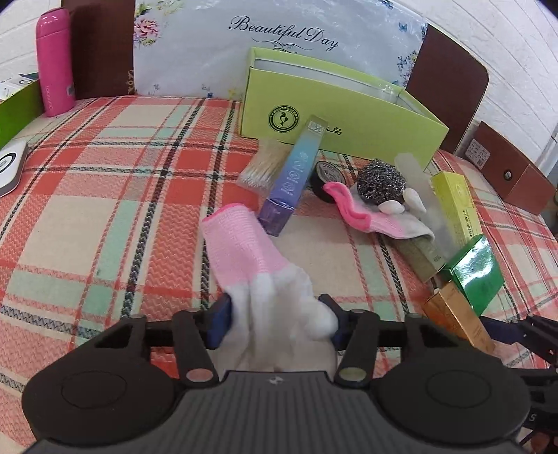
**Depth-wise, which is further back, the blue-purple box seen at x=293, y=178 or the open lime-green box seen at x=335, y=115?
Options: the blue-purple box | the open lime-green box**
the open lime-green box

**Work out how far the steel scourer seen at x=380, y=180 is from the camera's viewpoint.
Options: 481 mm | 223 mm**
223 mm

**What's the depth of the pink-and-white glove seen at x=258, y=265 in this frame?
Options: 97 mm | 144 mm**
144 mm

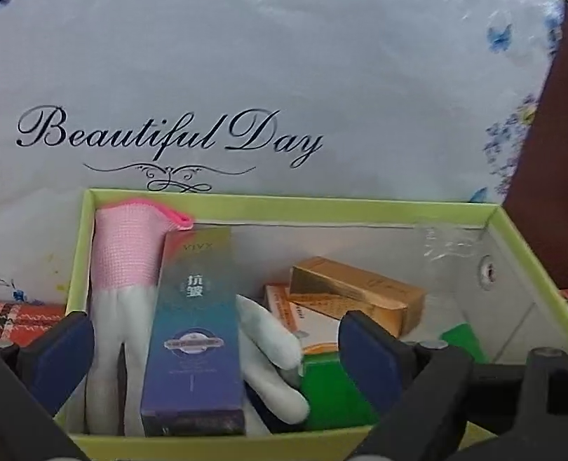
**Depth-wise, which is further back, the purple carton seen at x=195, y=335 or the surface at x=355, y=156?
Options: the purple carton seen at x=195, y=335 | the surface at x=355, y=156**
the surface at x=355, y=156

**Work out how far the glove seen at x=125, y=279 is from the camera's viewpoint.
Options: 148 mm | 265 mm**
265 mm

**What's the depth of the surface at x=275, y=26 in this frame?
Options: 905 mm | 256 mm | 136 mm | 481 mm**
256 mm

